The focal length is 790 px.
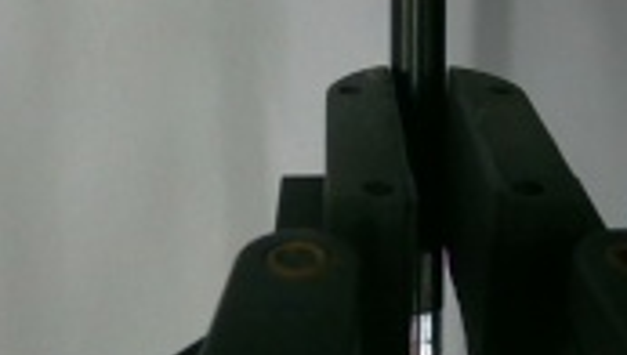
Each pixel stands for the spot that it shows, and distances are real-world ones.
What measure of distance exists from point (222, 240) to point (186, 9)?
0.163 ft

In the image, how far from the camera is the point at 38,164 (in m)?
0.17

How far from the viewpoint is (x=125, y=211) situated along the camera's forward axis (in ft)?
0.56

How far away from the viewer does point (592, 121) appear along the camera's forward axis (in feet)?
0.53

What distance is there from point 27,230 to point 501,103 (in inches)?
4.70

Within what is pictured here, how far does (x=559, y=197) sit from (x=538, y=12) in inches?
3.86

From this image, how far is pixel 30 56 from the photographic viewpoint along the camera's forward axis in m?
0.17

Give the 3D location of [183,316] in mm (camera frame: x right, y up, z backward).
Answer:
(-27, -29, -173)

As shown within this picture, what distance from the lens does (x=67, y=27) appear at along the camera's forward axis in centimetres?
16.8

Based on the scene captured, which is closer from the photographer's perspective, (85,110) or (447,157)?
(447,157)

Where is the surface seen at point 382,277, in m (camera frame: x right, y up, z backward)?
(0.006, -0.009, -0.074)

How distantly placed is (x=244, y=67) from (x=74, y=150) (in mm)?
40

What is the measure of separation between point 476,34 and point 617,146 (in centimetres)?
3.8

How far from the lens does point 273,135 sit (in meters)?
0.17

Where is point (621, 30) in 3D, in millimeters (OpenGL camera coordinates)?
(65, 31, -160)

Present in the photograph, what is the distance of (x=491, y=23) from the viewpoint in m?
0.16

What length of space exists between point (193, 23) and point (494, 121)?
9.6cm

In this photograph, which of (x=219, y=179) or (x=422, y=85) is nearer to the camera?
(x=422, y=85)

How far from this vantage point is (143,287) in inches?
6.81

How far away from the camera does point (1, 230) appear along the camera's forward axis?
17.4cm

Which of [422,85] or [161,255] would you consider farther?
[161,255]
